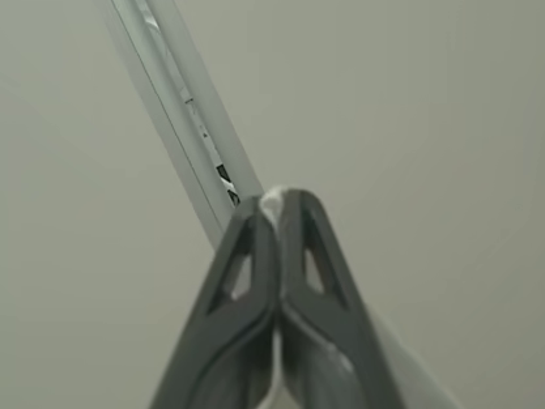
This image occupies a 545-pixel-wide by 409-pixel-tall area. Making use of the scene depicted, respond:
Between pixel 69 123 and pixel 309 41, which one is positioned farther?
pixel 69 123

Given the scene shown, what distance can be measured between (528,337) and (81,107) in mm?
497

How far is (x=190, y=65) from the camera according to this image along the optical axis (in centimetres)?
64.3

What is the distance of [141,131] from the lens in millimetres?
662

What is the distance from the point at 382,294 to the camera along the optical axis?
633 millimetres

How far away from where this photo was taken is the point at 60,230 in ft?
2.353

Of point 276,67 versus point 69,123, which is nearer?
point 276,67

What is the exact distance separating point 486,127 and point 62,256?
0.468 meters

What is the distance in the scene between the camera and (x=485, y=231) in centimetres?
58.8

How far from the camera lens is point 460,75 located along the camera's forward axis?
22.30 inches

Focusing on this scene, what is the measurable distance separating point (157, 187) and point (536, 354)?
15.64 inches

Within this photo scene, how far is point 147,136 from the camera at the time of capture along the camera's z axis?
661 mm

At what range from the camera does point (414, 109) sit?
1.923ft

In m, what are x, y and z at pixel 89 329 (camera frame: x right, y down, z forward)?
(-0.203, 0.139, 0.728)

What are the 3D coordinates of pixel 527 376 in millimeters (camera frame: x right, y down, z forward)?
(233, 157, 601)

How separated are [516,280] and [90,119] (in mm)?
452

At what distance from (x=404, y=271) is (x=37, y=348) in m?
0.431

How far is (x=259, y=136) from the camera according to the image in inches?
25.32

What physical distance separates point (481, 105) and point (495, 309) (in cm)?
18.7

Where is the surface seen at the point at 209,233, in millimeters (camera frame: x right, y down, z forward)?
(-64, 29, 657)
